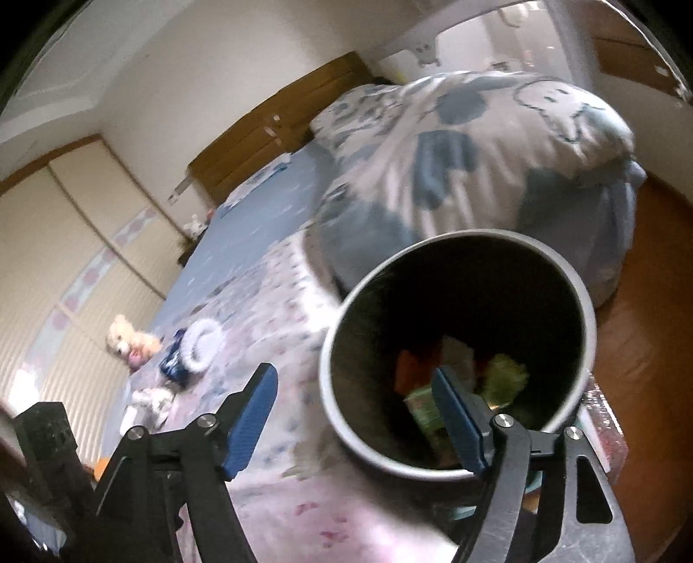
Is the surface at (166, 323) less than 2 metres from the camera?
yes
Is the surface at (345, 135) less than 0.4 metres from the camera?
no
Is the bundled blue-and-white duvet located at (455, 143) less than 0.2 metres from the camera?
no
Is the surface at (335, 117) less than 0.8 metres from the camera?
no
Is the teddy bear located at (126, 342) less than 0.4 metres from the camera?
no
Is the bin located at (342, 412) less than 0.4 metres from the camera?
yes
